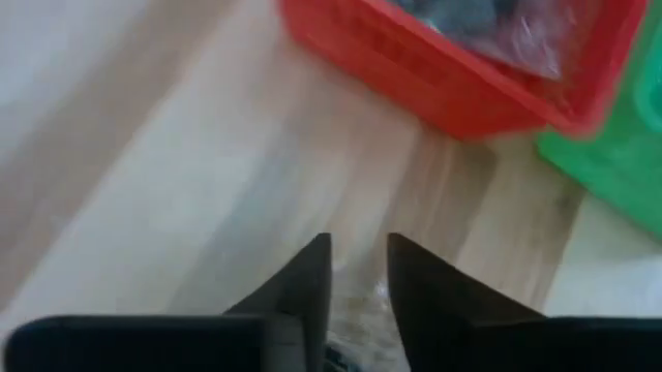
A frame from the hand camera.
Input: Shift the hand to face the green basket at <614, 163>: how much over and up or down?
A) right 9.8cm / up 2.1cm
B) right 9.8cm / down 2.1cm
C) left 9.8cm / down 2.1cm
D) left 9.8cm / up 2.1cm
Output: A
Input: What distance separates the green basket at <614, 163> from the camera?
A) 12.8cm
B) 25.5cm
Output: A
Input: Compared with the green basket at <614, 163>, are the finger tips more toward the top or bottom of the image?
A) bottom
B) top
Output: A
